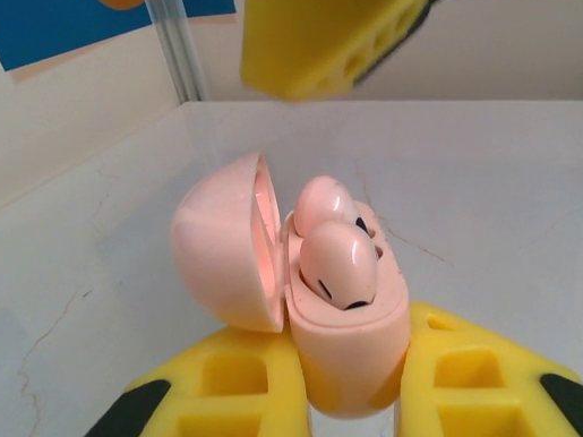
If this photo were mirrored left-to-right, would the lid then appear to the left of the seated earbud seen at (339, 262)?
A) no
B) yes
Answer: A
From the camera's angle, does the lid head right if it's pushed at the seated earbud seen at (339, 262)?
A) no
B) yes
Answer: B
